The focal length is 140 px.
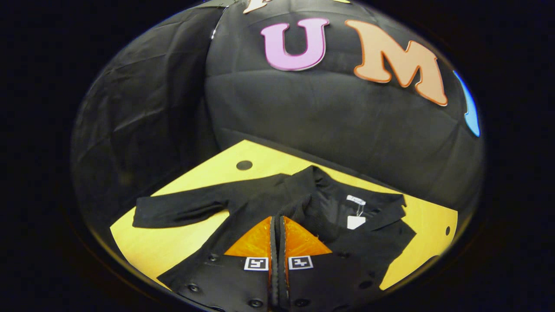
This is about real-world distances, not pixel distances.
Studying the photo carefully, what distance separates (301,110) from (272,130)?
0.546 feet

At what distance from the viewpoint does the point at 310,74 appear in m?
0.39

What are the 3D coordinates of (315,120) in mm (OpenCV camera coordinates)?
(157, -213, 504)

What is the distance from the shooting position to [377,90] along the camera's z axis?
30.9 cm

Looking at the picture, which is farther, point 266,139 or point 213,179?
point 266,139

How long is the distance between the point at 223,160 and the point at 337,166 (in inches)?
16.61

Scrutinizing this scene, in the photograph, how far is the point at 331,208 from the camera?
0.924 ft

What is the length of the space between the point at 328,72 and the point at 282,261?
1.851 ft

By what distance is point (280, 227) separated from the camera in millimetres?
116

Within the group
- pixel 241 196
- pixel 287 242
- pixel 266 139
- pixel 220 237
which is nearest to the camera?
pixel 287 242

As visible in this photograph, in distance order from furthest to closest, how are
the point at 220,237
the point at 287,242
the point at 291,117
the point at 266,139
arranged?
the point at 266,139, the point at 291,117, the point at 220,237, the point at 287,242

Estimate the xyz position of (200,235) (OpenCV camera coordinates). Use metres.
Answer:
(-0.146, 0.148, 0.226)

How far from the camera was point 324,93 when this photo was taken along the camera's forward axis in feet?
1.39

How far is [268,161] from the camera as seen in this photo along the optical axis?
0.45 m

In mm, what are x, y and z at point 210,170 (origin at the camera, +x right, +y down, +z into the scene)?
(-197, 3, 410)

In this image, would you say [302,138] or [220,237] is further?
[302,138]

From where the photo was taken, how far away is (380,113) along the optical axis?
349 millimetres

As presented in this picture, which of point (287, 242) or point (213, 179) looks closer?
point (287, 242)

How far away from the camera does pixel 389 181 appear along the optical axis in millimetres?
407

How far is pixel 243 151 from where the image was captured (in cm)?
50.3

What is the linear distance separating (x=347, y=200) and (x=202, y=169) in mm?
421

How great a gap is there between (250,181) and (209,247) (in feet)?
0.69

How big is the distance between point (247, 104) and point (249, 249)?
2.066ft
